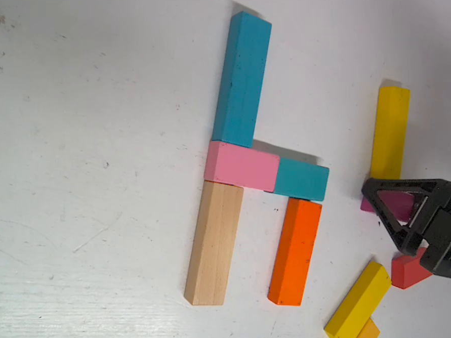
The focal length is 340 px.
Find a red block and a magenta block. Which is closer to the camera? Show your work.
Red block: at (409, 272), depth ≈ 38.4 cm
Magenta block: at (240, 167), depth ≈ 26.0 cm
Compare the depths: 26.0 < 38.4
Answer: magenta block
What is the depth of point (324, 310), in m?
0.346
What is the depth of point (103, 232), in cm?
23.3
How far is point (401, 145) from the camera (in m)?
0.349
